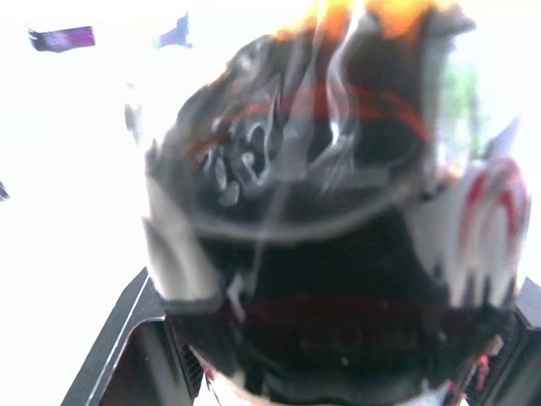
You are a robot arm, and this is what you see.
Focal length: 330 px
From where this photo was taken, how far away is point [153, 331]? No need to be exact. Don't use digits.
=> six centimetres
Is point [155, 293] less than 2.8 centimetres from the camera? (Y/N)
=> N
Point [523, 342]: less than 3.3 centimetres from camera? (Y/N)
=> N
please estimate depth for point [188, 361]
No need to be exact. Don't use digits.
=> seven centimetres
Depth estimate for point [498, 346], please. No need to be exact. Don't use digits.
=> six centimetres
